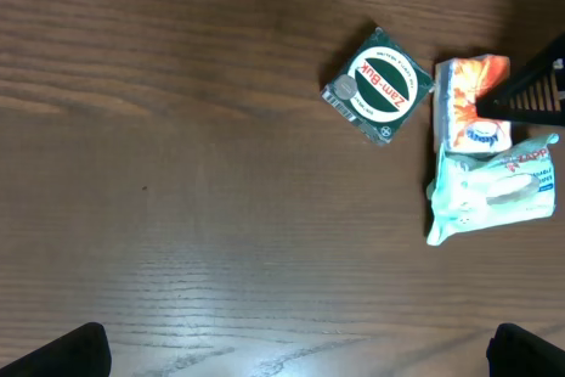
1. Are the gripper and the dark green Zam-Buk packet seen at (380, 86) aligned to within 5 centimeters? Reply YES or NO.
NO.
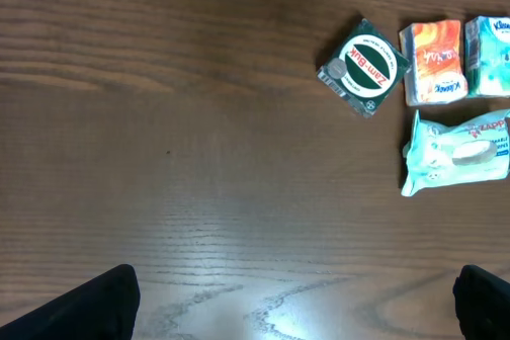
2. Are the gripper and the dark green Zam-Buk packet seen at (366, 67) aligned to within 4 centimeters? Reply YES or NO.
NO.
